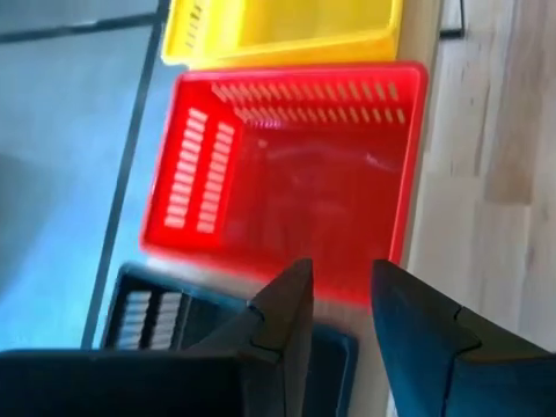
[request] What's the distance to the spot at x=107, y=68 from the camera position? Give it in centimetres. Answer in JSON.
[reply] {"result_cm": 203.0}
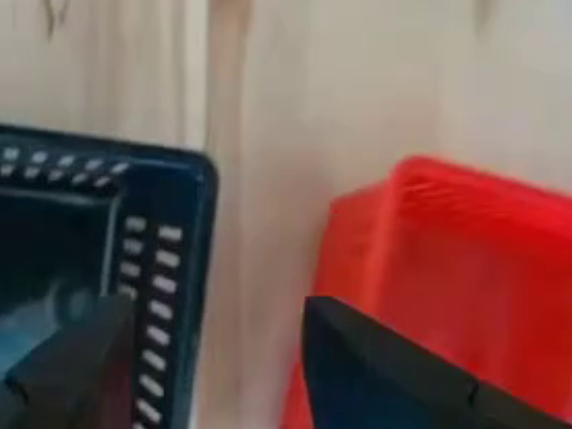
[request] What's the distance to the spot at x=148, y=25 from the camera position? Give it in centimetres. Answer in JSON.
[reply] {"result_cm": 20.8}
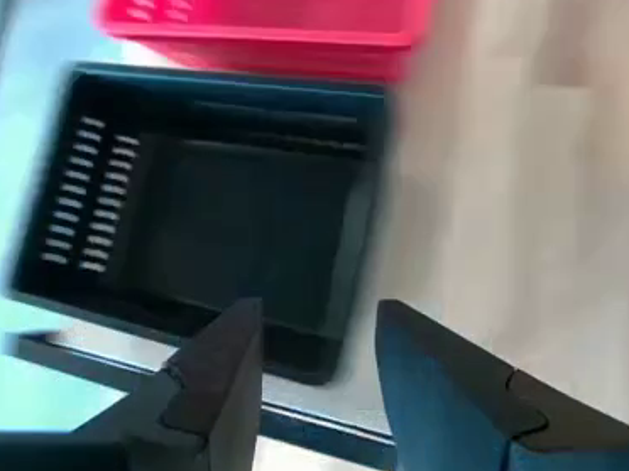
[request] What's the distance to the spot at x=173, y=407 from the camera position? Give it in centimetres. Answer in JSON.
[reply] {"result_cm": 6.3}
